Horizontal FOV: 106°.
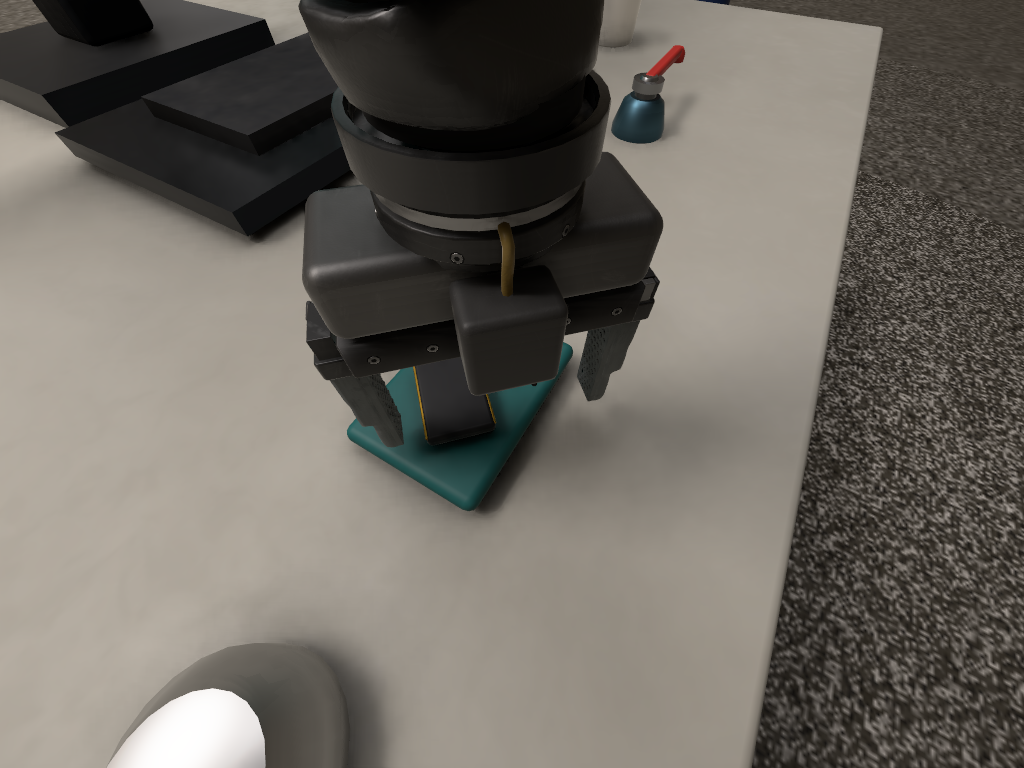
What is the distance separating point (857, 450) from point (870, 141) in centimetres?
201.0

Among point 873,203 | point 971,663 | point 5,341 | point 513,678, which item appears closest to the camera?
point 513,678

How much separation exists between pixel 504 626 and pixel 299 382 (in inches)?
8.61

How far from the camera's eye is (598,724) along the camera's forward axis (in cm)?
18.3

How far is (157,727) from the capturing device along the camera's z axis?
148mm

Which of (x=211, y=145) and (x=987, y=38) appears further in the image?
(x=987, y=38)

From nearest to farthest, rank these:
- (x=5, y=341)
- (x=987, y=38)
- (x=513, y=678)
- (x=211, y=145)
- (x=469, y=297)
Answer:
(x=469, y=297), (x=513, y=678), (x=5, y=341), (x=211, y=145), (x=987, y=38)

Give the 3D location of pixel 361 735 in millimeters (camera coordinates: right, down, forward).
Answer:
(-70, 164, 181)

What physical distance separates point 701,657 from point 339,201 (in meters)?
0.259

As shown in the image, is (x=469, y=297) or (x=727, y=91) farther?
(x=727, y=91)

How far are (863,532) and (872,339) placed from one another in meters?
0.716

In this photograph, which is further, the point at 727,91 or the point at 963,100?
the point at 963,100

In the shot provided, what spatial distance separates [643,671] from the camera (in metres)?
0.194

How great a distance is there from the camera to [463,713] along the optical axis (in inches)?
7.29

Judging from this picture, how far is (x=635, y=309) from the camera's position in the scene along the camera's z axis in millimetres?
152

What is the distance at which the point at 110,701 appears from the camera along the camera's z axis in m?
0.188

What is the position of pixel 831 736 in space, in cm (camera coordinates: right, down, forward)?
(62.9, 69.4, 76.4)

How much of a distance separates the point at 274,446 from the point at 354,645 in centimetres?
13.6

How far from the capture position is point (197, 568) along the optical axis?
0.723 ft

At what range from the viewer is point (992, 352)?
4.230 feet

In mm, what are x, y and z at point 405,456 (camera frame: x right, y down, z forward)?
(-64, 44, 235)

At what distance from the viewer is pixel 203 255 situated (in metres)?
0.371

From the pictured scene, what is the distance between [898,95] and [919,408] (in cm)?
249.8
